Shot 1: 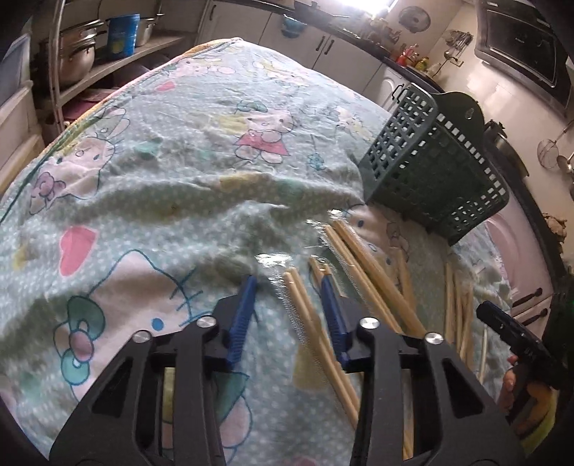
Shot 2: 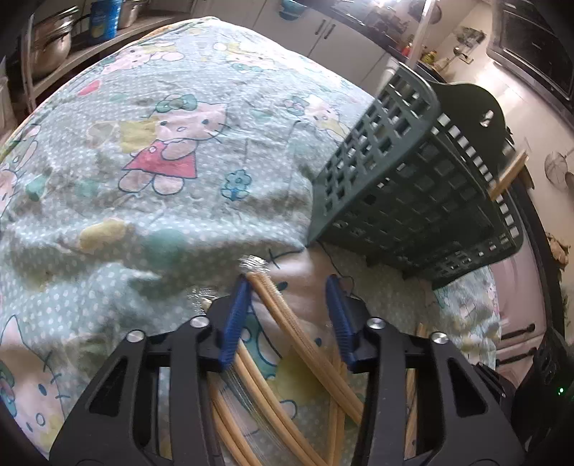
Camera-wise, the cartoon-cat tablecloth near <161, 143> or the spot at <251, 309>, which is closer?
the spot at <251, 309>
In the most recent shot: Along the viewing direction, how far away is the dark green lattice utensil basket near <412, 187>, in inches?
~4.0 in
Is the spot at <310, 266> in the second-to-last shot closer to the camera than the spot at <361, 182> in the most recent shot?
no
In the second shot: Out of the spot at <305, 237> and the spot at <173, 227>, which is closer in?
the spot at <173, 227>
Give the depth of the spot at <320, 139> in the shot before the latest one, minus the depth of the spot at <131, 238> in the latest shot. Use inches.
5.8 in
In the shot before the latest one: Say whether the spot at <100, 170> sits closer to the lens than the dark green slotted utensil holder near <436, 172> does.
yes
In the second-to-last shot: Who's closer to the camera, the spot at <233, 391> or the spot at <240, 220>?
the spot at <233, 391>
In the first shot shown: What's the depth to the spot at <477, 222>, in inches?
~8.5 in
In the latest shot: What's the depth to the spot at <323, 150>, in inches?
~8.2 in
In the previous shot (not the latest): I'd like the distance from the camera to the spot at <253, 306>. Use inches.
~4.3 in
